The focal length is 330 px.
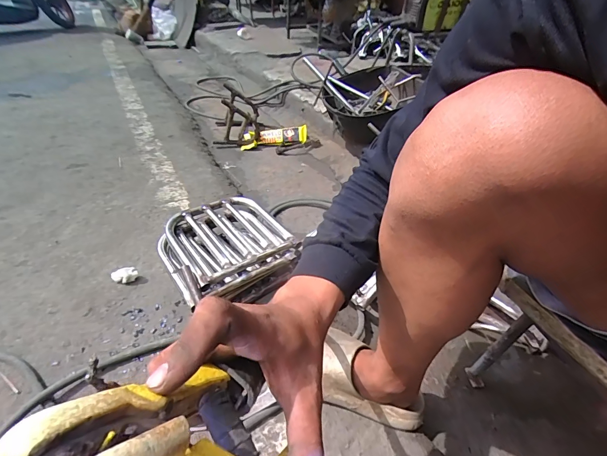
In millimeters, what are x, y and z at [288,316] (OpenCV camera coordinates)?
(-11, 67, 250)

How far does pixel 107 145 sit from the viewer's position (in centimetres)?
131.7

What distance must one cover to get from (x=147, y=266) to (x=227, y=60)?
79.98 inches

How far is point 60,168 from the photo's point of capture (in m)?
1.16

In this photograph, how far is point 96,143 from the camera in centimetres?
133.2

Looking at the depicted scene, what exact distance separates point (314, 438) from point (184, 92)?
2236 millimetres

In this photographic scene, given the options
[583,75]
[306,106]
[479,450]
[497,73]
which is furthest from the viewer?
[306,106]

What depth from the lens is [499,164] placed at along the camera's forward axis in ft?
0.68

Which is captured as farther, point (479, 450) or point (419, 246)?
point (479, 450)

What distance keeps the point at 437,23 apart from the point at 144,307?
5.222ft

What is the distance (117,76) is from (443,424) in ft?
8.14

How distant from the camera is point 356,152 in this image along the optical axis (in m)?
1.37

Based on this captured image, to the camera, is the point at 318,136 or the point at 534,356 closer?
the point at 534,356

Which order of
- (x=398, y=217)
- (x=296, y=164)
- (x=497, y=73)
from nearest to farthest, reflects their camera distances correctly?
(x=497, y=73) → (x=398, y=217) → (x=296, y=164)

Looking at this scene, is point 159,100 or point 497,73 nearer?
point 497,73

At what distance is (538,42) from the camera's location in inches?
8.15

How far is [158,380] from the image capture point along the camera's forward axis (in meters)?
0.16

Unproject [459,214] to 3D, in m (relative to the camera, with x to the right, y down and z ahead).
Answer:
(0.113, -0.010, 0.240)

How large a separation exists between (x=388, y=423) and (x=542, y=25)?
1.858ft

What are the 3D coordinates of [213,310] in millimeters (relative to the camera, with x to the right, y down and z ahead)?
(-48, 44, 178)

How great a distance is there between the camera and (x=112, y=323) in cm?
67.8

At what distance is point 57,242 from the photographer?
0.87 metres

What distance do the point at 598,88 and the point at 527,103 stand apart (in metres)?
0.04
